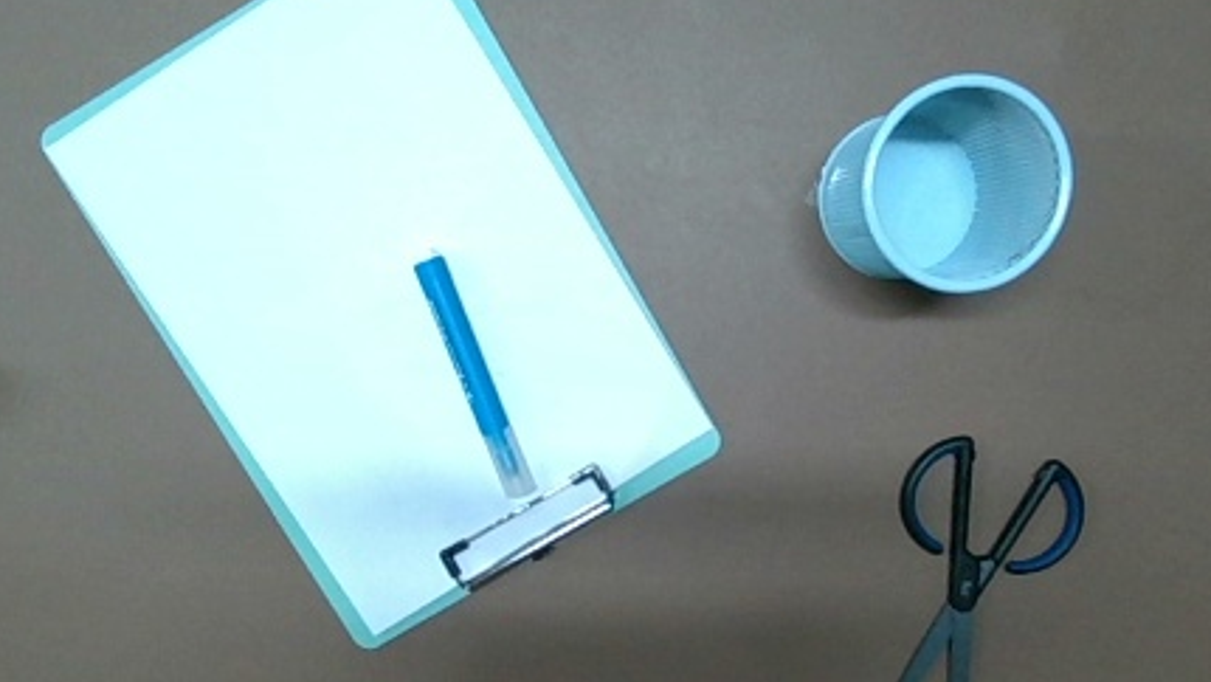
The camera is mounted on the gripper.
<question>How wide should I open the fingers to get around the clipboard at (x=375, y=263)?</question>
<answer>22.2 cm</answer>
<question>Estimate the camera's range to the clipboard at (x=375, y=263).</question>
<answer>55.2 cm</answer>
